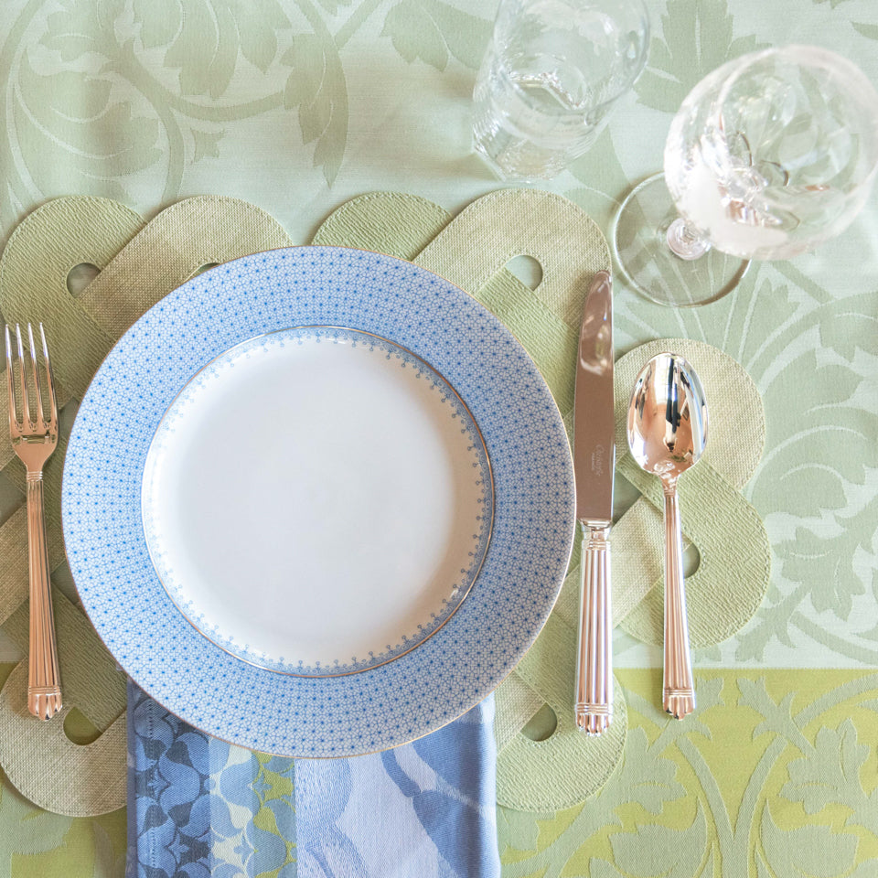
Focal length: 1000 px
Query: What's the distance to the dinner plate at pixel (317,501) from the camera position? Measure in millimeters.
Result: The camera is 512 mm from the dinner plate at pixel (317,501).
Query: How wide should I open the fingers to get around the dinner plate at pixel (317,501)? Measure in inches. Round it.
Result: Somewhere near 10 in.
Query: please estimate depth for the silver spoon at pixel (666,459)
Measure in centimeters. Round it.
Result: The depth is 53 cm.
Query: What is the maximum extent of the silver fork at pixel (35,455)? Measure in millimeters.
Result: It's about 203 mm long.
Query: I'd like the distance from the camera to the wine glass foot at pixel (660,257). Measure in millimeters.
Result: Estimated at 546 mm.
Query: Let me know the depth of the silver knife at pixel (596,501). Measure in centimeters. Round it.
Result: I'd estimate 52 cm.
